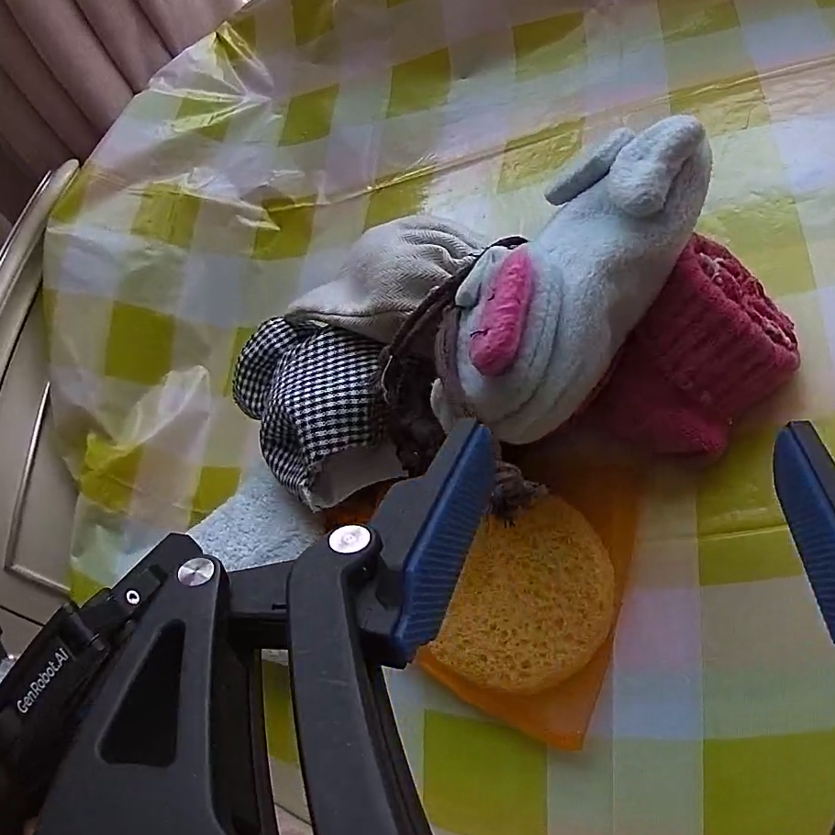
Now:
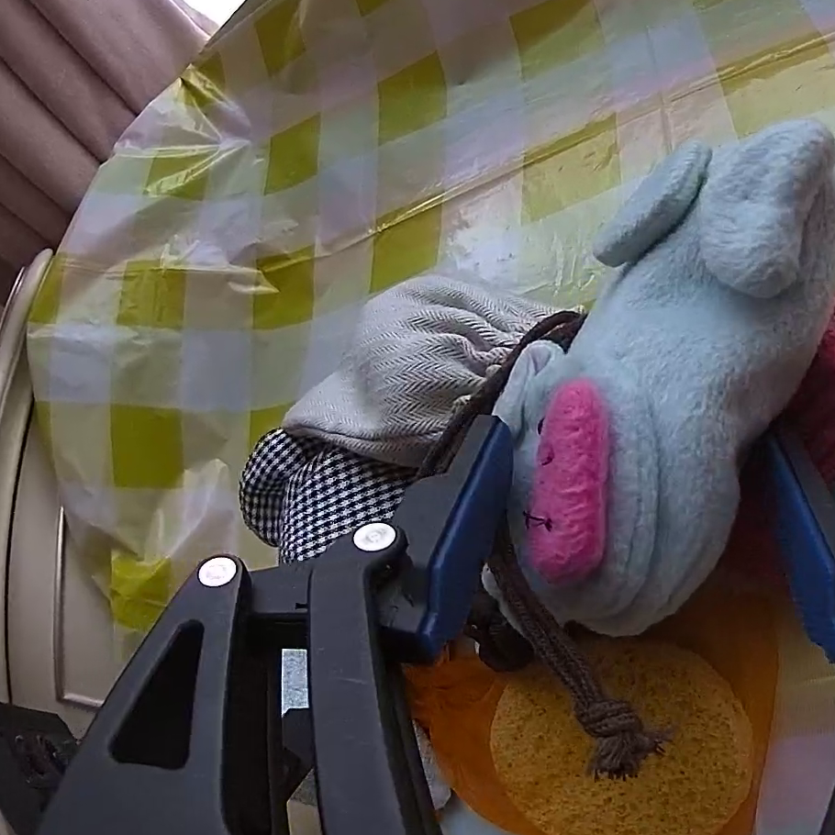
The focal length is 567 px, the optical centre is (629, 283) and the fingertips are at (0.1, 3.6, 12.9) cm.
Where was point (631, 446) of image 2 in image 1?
[544, 292]
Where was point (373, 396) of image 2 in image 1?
[369, 284]
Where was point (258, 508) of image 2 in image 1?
[249, 380]
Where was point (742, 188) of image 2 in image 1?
[640, 153]
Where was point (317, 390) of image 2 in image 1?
[315, 291]
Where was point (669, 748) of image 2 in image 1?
[546, 576]
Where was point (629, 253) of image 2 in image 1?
[567, 195]
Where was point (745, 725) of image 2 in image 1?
[607, 563]
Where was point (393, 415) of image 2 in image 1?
[384, 295]
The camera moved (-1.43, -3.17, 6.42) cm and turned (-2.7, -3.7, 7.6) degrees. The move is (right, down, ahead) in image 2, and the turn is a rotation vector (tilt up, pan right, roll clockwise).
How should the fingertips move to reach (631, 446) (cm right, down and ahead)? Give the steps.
In image 1: (544, 292)
Lens distortion: small
Without the rotation = (544, 292) rotated by (2.7, 3.7, -7.6) degrees = (581, 274)
Parallax in y = 274 - 446 = -172 px
Pixels from centre = 274 - 283 = -9 px
Depth = (focal length * move down - pixels from centre * move ahead) / parallax = (567 * (-3.17) - (-9) * 6.42) / (-172) = (-1797.39 - (-57.78)) / (-172) = -1739.61 / (-172) = 10.1 cm
Right of the camera = (x - centre x) * depth / focal length = (631 - 629) * 10.1 / 567 = 0.0 cm
Down from the camera = (y - centre y) * depth / focal length = (446 - 283) * 10.1 / 567 = 2.9 cm
From the fingertips = (right, down, depth) - fingertips = (0.0, 2.9, 10.1) - (0.1, 3.6, 12.9) = (-0.1, -0.7, -2.8) cm
If I closed now, would that point be between the fingertips? maybe
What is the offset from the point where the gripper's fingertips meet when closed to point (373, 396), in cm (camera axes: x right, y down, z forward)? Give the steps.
In image 1: (369, 284)
Lens distortion: large, but it has little effect on this depth
Without the rotation = (369, 284) rotated by (2.7, 3.7, -7.6) degrees = (413, 289)
Parallax in y = 289 - 396 = -107 px
Pixels from centre = 289 - 283 = 6 px
Depth = (focal length * move down - pixels from centre * move ahead) / parallax = (567 * (-3.17) - 6 * 6.42) / (-107) = (-1797.39 - 38.52) / (-107) = -1835.91 / (-107) = 17.2 cm
Right of the camera: about -8.5 cm
Down from the camera: about 3.8 cm
From the fingertips = (right, down, depth) - fingertips = (-8.5, 3.8, 17.2) - (0.1, 3.6, 12.9) = (-8.6, 0.2, 4.3) cm
If I closed now, would that point be between the fingertips? no
